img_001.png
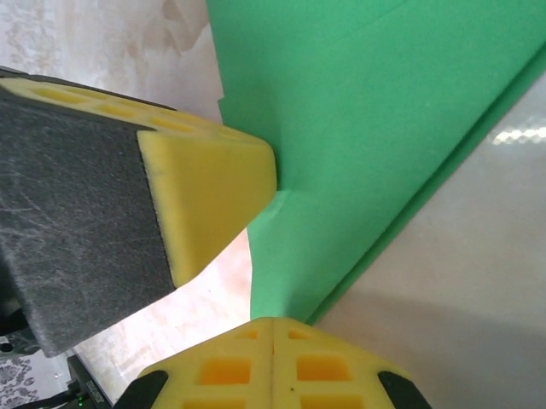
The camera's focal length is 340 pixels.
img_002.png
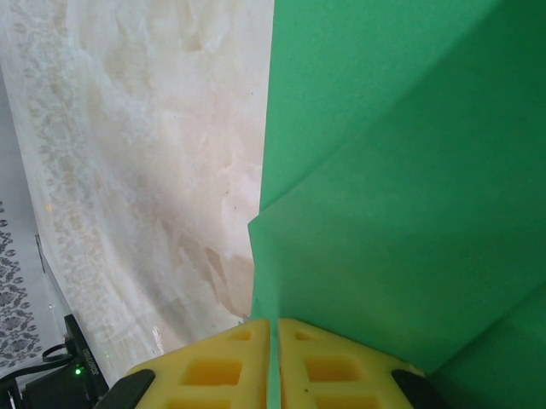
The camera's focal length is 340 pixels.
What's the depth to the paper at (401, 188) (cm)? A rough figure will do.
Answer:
6 centimetres
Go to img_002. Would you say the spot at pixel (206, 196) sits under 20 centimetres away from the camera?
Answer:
Yes
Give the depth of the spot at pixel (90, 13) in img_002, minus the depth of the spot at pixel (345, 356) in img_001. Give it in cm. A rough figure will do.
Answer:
8 centimetres
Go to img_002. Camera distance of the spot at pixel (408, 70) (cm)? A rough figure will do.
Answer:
5 centimetres
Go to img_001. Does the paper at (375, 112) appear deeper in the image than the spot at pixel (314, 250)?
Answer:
No
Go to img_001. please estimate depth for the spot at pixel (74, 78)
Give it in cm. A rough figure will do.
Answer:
21 centimetres
